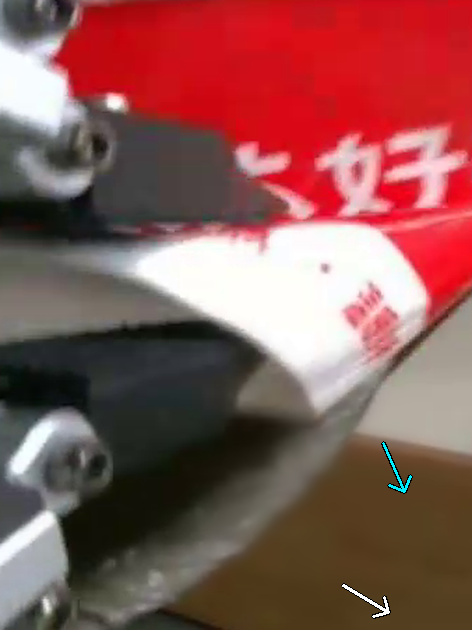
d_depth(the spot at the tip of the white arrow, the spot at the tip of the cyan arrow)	8.9 cm
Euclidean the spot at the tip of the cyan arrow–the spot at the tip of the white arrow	15.7 cm
